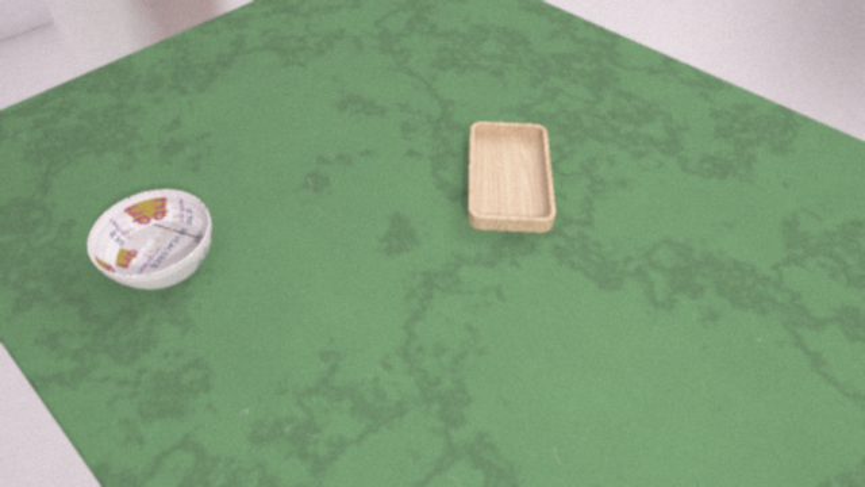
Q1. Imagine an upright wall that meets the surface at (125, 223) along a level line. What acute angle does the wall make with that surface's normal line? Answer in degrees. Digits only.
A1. 67

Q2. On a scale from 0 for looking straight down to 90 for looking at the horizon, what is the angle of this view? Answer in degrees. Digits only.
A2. 40

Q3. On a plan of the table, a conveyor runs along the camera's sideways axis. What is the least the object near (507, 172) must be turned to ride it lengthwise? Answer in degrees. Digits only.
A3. 87

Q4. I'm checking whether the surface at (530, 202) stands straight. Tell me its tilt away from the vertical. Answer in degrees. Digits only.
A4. 90

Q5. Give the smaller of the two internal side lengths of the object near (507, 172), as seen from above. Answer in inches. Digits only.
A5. 2

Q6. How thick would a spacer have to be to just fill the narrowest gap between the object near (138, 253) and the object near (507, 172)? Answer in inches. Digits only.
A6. 6

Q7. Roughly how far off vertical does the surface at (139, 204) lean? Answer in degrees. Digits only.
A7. 12

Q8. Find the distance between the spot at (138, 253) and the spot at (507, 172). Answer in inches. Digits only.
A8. 10

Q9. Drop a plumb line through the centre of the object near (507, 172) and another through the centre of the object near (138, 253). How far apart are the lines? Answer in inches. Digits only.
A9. 9

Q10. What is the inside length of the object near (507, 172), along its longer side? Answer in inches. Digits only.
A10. 4

